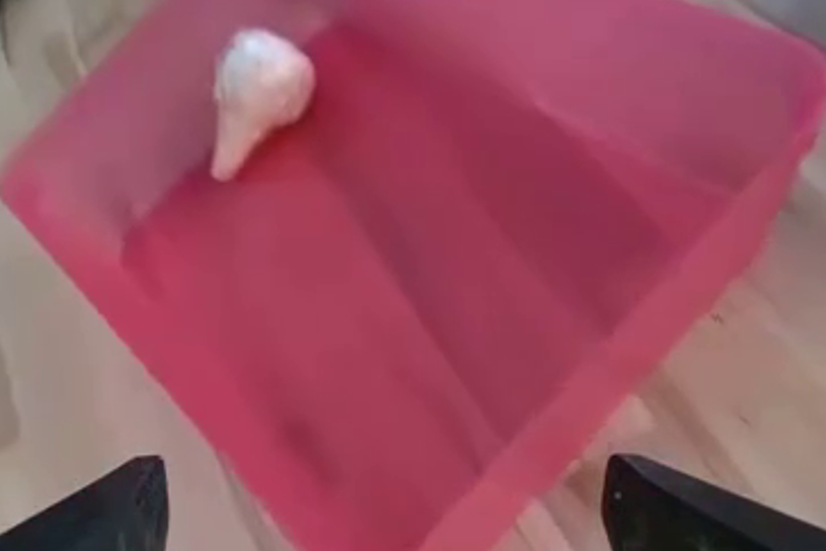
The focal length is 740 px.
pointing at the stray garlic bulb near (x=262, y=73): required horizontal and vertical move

1.6 in to the left, 2.3 in up

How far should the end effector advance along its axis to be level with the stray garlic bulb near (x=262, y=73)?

9.8 in

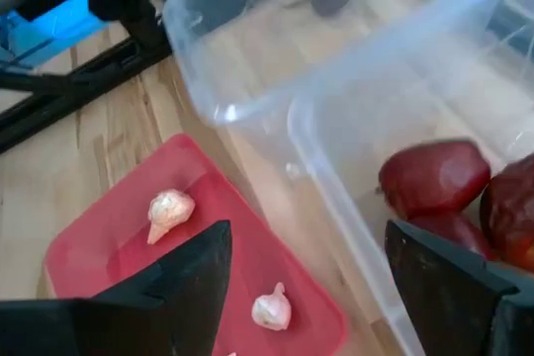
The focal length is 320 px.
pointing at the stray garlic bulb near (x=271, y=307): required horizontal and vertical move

0.9 in to the left, 5.7 in down

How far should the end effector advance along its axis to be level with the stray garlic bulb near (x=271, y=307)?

4.9 in

